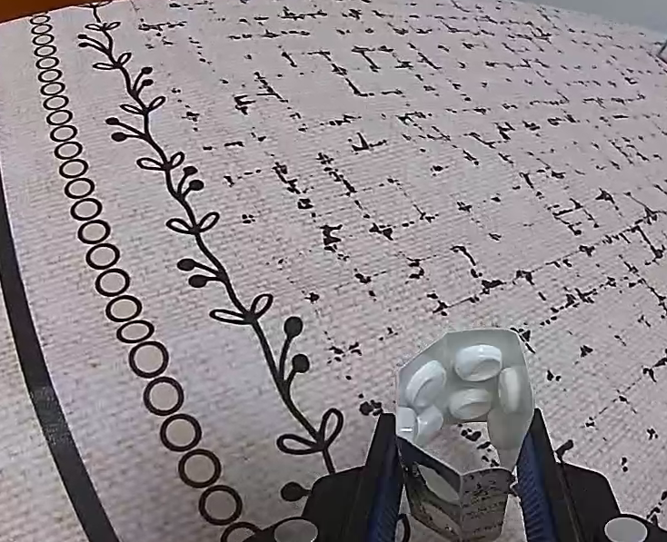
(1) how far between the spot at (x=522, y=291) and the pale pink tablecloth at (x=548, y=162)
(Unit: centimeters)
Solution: about 10 centimeters
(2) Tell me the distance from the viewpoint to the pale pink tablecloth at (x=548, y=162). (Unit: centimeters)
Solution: about 27 centimeters
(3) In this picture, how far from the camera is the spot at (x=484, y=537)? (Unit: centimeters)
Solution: about 12 centimeters
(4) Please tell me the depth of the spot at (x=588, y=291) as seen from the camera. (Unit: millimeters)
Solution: about 216 millimeters
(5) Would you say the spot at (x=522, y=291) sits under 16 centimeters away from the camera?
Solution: no
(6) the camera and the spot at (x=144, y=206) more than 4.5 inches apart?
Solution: yes
